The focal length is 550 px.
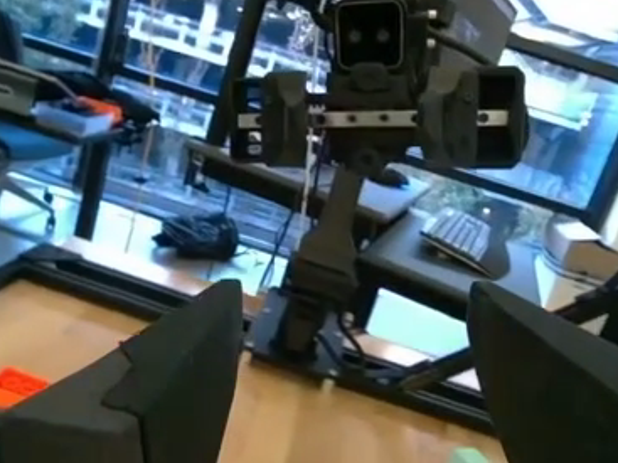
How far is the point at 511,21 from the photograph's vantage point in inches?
51.54

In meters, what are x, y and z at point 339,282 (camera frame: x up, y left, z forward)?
(-0.060, -0.036, 0.661)

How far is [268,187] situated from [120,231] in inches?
87.15

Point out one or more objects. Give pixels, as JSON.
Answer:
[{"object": "orange block", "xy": [17, 386]}]

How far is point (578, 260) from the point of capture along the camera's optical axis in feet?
10.861

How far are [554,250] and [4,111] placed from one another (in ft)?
10.230

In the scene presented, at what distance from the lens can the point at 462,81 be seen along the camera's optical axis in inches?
13.12

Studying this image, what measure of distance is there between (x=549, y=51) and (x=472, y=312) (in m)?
3.739

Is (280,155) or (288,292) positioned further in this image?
(288,292)

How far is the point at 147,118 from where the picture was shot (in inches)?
96.96

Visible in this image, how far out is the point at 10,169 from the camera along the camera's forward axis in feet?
9.889

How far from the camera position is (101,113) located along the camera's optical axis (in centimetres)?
208.0

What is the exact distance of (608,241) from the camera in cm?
330.1

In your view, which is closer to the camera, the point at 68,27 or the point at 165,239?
the point at 165,239

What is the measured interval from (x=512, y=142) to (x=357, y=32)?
125 mm

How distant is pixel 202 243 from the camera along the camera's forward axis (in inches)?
122.31

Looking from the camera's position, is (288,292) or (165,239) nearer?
(288,292)

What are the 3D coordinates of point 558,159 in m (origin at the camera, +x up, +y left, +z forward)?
(0.473, -1.621, 3.523)
